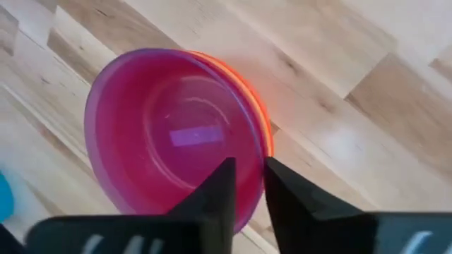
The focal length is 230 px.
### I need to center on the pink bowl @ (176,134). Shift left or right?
left

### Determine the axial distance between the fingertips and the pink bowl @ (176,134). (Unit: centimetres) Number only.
4.8

